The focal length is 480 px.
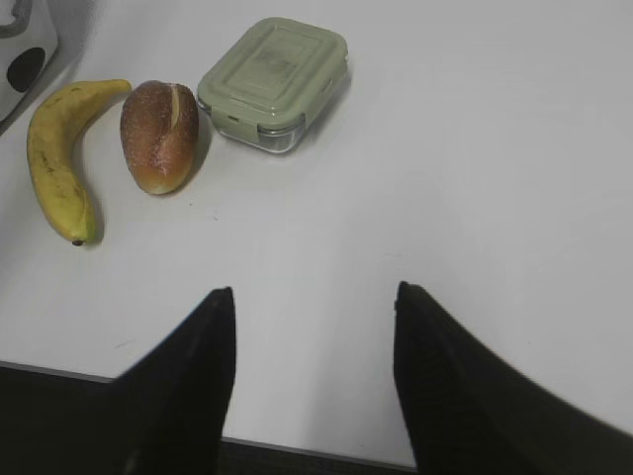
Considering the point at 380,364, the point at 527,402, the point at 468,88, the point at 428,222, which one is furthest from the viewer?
the point at 468,88

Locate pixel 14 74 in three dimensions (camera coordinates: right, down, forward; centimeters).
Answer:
(-29.1, -13.8, 46.7)

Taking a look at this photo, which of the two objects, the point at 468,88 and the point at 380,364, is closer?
the point at 380,364

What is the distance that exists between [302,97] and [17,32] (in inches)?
10.29

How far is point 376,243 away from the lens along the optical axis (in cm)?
39.9

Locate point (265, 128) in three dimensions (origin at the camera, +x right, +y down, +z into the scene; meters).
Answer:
(-0.045, -0.077, 0.408)

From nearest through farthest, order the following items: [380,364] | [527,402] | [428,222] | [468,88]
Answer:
[527,402] < [380,364] < [428,222] < [468,88]

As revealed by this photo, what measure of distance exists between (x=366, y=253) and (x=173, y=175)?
0.574 feet

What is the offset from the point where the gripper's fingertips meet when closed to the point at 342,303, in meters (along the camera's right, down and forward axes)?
(0.019, 0.038, 0.249)

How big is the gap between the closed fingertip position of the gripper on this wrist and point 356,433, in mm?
228

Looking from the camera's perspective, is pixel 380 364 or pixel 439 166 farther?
pixel 439 166

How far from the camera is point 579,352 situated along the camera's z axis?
343 mm

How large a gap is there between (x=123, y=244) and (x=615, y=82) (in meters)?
0.50

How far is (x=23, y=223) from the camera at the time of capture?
0.42m

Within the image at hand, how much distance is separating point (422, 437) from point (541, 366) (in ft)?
0.92

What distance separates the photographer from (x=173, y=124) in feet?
1.34

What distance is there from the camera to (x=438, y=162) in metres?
0.45

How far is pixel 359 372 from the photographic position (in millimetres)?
339

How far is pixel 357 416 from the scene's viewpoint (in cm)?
32.3

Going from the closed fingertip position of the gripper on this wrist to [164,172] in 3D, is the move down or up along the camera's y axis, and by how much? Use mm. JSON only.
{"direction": "up", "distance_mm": 64}

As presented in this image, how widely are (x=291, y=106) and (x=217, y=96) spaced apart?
0.07 meters

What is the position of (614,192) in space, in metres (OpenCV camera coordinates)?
(0.255, -0.023, 0.421)

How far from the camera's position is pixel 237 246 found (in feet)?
1.31

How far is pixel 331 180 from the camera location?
0.44 metres

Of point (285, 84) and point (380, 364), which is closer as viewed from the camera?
point (380, 364)

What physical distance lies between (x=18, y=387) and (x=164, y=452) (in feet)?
1.10

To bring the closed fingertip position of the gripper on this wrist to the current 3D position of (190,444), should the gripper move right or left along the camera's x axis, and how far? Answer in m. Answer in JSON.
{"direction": "left", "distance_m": 0.020}
